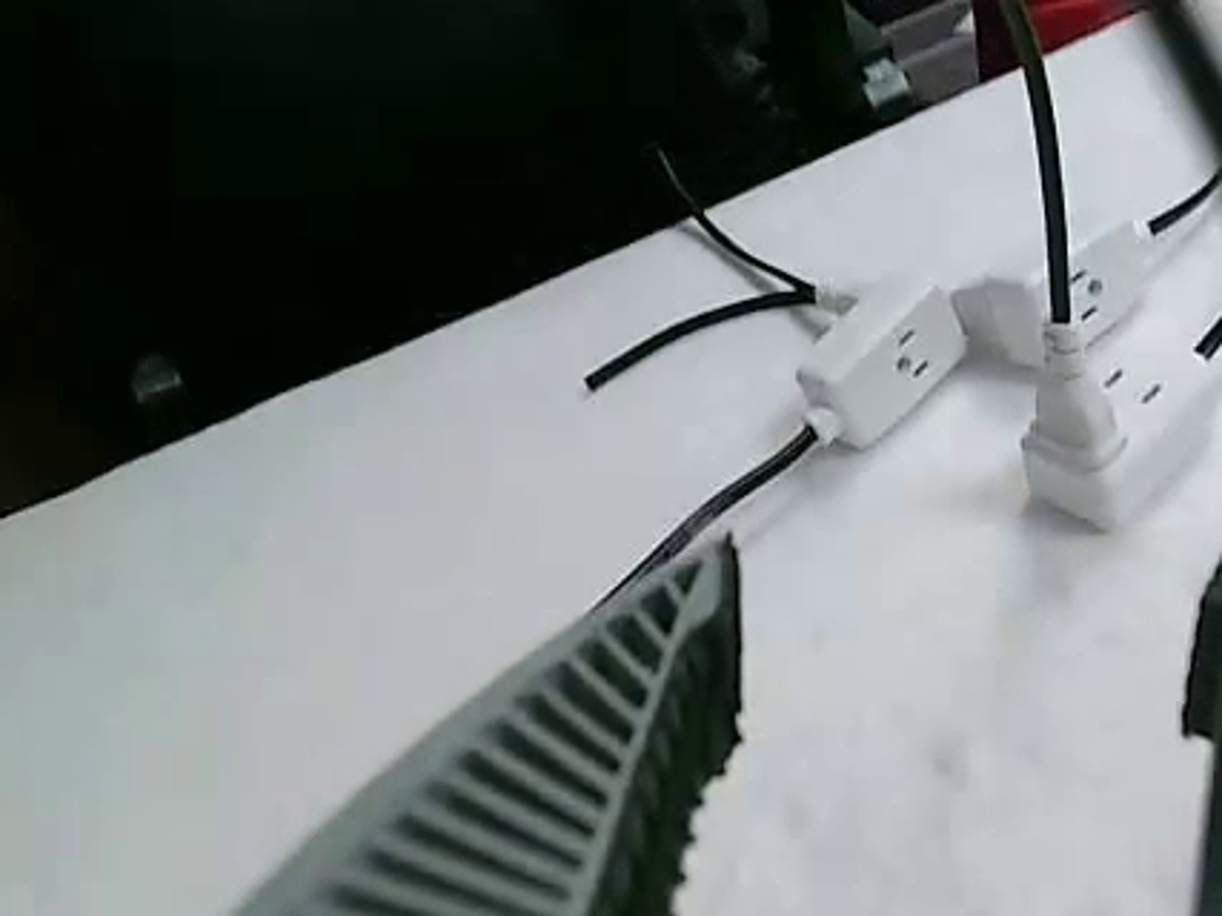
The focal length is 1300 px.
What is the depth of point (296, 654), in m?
0.321
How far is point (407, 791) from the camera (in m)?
0.094
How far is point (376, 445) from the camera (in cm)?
37.0
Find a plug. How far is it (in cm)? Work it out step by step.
Pixel: (891, 347)
Opposite edges: (816, 422), (944, 294)
Size in pixels = √((944 − 816)² + (422 − 294)²) = 181 px
Real size ≈ 4.6 cm
Distance = focal length × real size ÷ size in pixels = 1300 × 4.6 ÷ 181 = 33.0 cm
